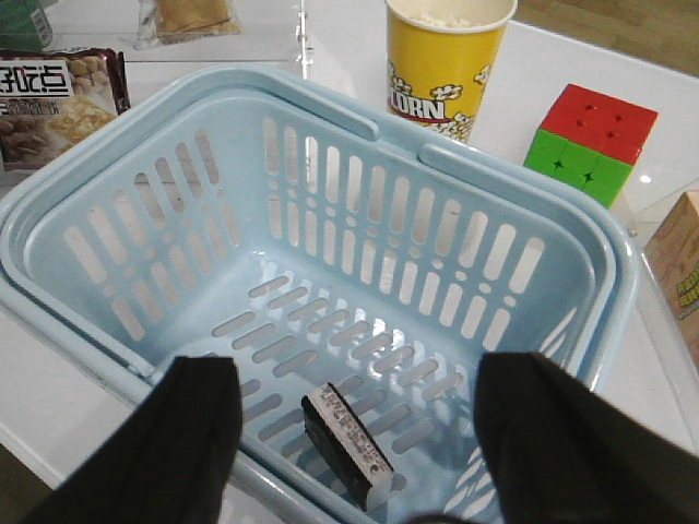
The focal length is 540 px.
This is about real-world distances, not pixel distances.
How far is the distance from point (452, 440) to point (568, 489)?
345 mm

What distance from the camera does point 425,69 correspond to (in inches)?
18.65

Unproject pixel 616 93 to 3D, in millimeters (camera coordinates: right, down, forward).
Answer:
(338, -195, 678)

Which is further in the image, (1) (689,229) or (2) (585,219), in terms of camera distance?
(1) (689,229)

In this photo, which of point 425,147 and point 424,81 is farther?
point 424,81

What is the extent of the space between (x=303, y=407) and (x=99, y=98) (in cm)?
35.4

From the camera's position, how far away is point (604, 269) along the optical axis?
0.284 meters

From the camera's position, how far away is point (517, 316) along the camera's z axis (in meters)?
0.375

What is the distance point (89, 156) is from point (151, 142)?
0.043 m

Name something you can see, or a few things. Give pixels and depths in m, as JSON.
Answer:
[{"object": "coloured cube", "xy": [590, 137], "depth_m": 0.485}, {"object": "yellow popcorn cup", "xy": [447, 61], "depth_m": 0.461}, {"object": "black tissue pack", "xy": [346, 442], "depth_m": 0.343}]

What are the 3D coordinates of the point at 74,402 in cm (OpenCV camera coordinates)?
(-21.0, 11.8, 42.0)

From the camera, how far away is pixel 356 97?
67.2 centimetres

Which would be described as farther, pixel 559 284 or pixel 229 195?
pixel 229 195

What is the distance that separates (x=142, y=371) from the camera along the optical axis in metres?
0.244

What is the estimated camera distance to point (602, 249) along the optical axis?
0.290m

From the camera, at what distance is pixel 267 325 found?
0.456 meters

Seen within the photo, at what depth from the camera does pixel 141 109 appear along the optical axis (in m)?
0.350

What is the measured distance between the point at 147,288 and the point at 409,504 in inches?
9.59
